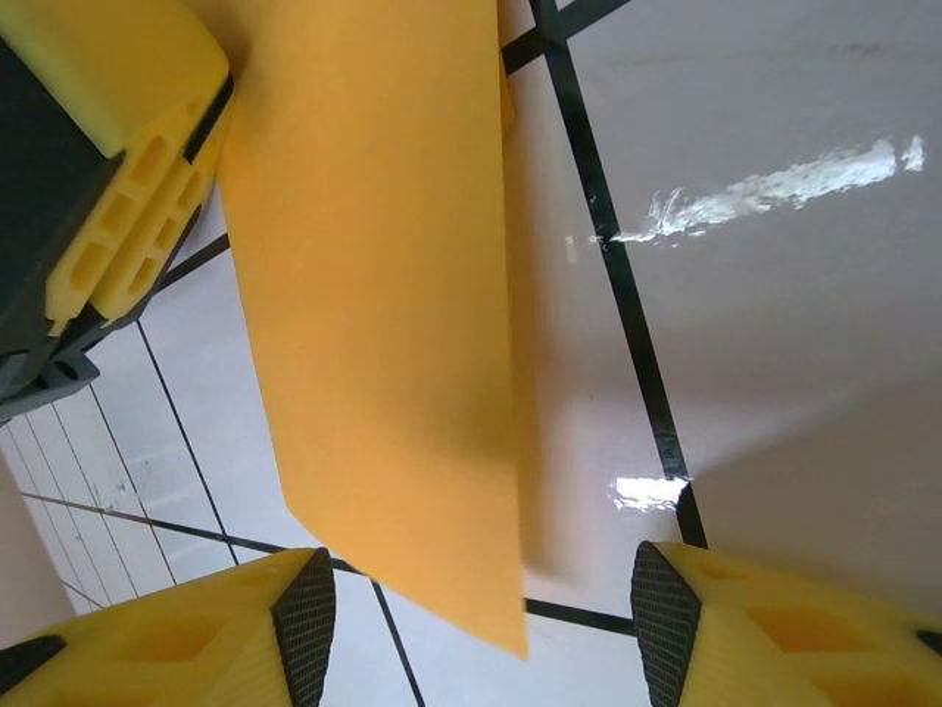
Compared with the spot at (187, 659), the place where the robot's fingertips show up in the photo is higher.
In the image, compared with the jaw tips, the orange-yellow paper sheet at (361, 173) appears higher.
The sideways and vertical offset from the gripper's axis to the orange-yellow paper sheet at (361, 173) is 2 cm left and 5 cm up.
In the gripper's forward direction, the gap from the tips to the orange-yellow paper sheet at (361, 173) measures 5 cm.
